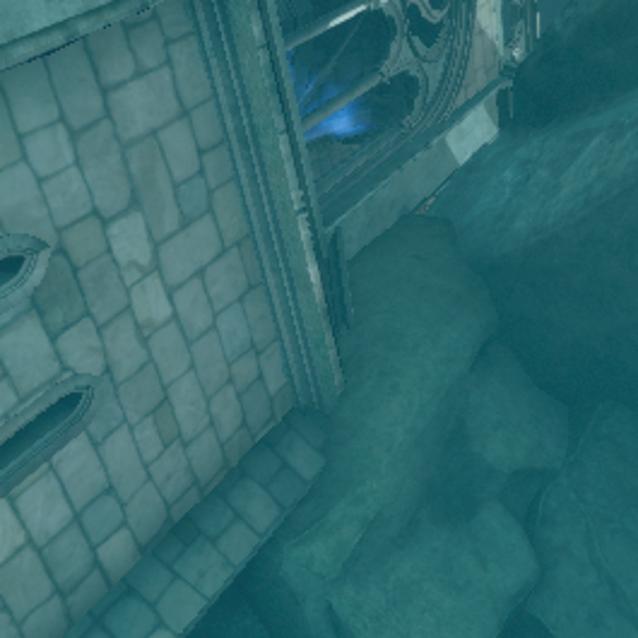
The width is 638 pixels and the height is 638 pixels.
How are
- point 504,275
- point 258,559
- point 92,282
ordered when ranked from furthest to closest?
point 504,275 > point 258,559 > point 92,282

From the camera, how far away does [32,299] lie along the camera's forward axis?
14.2 feet

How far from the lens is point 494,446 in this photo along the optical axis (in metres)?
6.73

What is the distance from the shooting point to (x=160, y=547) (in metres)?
5.39

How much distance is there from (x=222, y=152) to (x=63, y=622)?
340 cm

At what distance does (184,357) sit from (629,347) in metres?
3.71

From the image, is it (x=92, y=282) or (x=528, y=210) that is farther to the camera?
(x=528, y=210)

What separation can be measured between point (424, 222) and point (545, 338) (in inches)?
85.8

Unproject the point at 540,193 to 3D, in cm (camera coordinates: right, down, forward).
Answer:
(203, -117, 772)

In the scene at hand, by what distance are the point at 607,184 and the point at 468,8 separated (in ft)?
15.5

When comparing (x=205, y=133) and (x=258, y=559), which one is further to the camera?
(x=258, y=559)

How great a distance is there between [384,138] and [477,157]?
118 cm

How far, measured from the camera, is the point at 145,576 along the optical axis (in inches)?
206

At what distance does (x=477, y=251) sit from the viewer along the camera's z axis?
8134 mm

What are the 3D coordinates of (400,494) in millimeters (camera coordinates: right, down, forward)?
(620, 1429, 6328)

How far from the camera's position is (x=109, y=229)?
475 centimetres

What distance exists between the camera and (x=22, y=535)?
4.41 meters

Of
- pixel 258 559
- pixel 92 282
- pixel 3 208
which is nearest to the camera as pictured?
pixel 3 208

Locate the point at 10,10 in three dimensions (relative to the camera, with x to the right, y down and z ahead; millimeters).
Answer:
(-1430, -1417, 3429)

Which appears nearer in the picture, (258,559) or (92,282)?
(92,282)

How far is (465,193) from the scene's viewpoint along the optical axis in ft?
30.1

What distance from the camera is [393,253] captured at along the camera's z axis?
330 inches

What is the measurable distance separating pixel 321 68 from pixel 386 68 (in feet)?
10.3
